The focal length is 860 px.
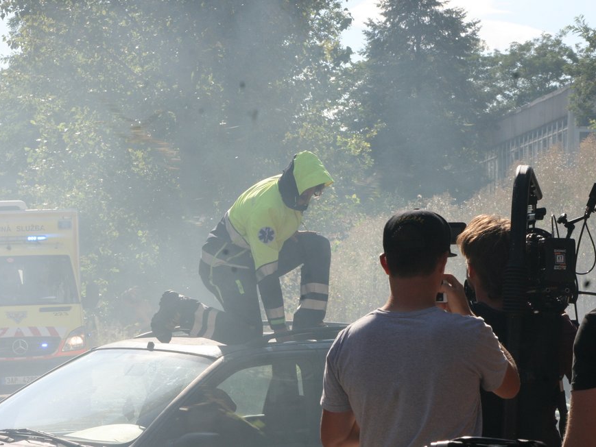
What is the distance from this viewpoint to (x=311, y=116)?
716 inches

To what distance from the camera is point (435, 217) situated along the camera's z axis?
246 centimetres

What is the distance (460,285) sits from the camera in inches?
102

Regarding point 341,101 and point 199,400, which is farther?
point 341,101

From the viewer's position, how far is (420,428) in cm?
239

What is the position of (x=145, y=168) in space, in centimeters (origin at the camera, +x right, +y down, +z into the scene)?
(-303, -110, 1699)

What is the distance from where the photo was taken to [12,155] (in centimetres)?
3112

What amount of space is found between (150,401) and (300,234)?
6.11ft

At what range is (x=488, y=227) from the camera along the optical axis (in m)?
2.91

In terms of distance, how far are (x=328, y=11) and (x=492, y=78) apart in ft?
110

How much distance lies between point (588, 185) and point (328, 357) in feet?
46.0

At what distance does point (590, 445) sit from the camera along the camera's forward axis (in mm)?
2213

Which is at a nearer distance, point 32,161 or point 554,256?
point 554,256

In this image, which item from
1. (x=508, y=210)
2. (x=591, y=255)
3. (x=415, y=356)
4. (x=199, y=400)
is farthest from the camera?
(x=508, y=210)

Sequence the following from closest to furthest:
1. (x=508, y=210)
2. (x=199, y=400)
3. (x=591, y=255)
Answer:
(x=199, y=400) → (x=591, y=255) → (x=508, y=210)

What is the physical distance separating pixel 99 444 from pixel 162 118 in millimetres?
12704

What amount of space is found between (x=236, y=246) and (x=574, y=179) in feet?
39.1

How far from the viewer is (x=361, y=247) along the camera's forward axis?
60.7 ft

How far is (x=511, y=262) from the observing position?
257cm

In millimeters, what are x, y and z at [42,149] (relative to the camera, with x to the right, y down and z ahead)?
(-5665, -1652, 18945)

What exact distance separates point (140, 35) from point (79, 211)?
4.14m

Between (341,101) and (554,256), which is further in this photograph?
(341,101)

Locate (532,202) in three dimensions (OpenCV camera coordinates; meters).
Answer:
(0.79, -0.07, 2.88)
